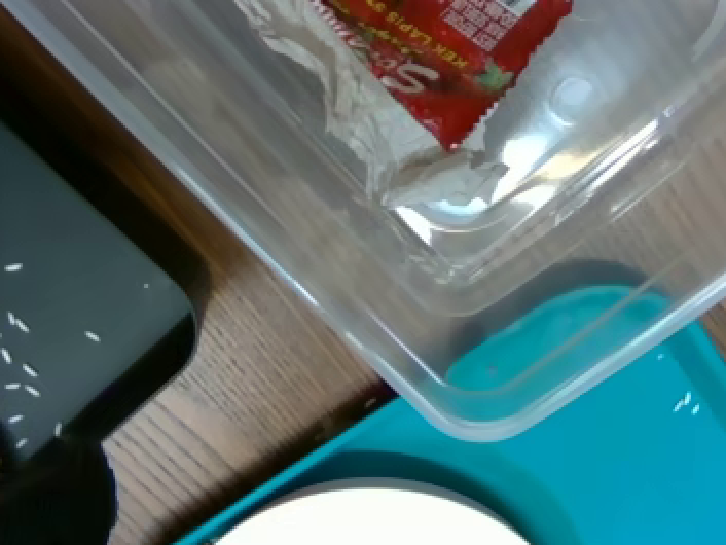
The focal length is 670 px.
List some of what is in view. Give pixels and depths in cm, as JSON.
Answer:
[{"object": "black tray", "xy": [83, 280], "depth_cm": 28.3}, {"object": "crumpled napkin", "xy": [313, 44], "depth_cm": 21.6}]

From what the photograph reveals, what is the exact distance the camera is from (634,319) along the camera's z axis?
17.4 cm

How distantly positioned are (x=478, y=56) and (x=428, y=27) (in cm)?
1.6

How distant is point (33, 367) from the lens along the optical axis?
0.298 m

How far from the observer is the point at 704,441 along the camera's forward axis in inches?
11.43

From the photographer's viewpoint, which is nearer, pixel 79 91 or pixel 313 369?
pixel 79 91

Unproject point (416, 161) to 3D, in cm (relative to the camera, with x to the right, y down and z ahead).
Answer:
(1.9, -3.9, 23.0)

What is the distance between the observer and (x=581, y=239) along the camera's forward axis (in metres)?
0.262

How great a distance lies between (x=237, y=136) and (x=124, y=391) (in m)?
0.121

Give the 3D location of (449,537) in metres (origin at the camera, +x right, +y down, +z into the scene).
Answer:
(0.040, 0.120, 0.306)

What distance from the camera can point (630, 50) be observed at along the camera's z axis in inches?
9.31

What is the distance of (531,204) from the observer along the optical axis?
0.259m

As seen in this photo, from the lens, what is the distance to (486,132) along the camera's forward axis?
250mm

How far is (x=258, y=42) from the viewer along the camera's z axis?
24.4 centimetres

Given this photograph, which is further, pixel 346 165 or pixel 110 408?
pixel 110 408

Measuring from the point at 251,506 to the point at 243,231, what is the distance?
17.7 centimetres

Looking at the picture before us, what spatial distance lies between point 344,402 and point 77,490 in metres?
0.210

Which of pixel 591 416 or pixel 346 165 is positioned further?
pixel 591 416
